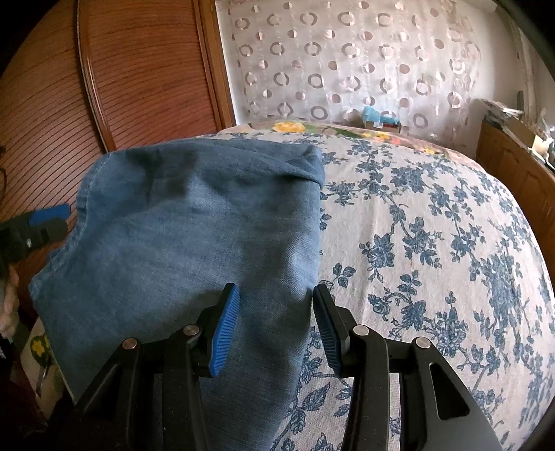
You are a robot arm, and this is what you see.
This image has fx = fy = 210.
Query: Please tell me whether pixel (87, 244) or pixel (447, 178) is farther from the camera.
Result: pixel (447, 178)
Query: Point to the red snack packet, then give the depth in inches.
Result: not in this picture
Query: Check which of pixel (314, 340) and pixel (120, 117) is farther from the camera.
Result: pixel (120, 117)
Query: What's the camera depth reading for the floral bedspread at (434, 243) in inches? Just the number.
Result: 5.0
